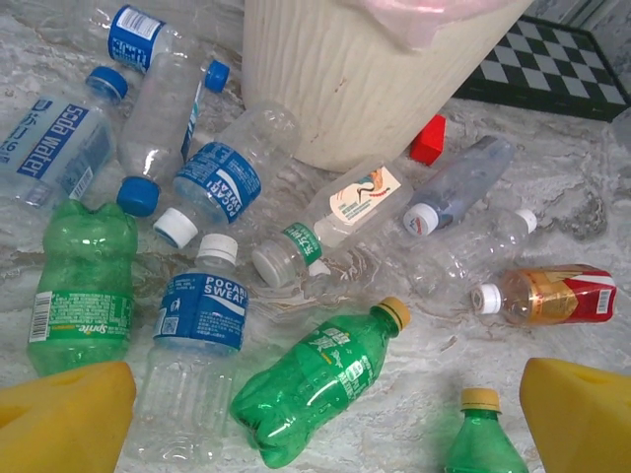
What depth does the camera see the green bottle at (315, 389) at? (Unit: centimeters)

26.8

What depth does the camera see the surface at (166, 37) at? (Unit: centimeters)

38.2

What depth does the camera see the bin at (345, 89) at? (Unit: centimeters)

32.1

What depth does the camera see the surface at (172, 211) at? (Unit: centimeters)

31.2

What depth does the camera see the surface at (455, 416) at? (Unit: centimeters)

34.6

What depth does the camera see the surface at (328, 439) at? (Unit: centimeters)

30.9

